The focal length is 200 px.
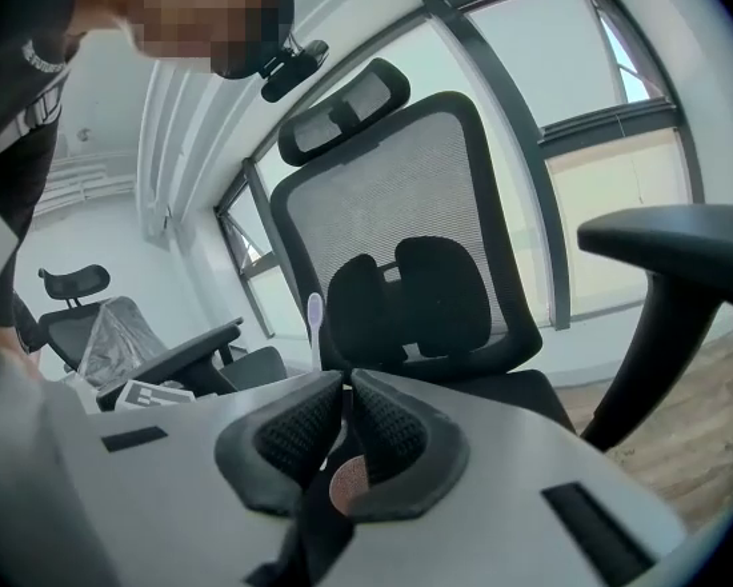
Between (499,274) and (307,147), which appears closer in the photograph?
(499,274)

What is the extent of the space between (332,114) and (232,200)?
1.870 m

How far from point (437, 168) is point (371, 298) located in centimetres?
27.8

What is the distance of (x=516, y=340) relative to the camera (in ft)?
1.054

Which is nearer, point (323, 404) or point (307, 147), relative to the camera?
point (323, 404)

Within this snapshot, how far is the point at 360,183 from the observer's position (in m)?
0.387

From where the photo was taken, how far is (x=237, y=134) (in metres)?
0.944

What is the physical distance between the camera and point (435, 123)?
307 mm

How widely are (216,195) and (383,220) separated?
2.185 meters

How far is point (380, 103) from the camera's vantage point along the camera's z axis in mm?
338

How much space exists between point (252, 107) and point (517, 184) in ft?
4.861

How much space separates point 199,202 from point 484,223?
7.943 feet

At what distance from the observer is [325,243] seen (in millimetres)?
431

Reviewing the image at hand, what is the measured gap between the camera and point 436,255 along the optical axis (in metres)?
0.337

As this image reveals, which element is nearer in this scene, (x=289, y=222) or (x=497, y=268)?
(x=497, y=268)

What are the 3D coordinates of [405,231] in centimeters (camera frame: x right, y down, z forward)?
(7.3, -11.2, 35.4)

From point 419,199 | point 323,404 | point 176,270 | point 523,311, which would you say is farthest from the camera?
point 176,270

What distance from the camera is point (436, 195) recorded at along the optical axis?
32.7 centimetres

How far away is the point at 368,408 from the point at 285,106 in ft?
5.171

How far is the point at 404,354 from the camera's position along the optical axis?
16.40 inches

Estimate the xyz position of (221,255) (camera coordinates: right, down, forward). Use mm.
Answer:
(-1589, -390, 1867)

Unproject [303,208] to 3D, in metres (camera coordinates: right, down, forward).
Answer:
(-0.156, -0.209, 0.453)

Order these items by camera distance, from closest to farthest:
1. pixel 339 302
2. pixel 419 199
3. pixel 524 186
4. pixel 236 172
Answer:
pixel 419 199 → pixel 339 302 → pixel 524 186 → pixel 236 172
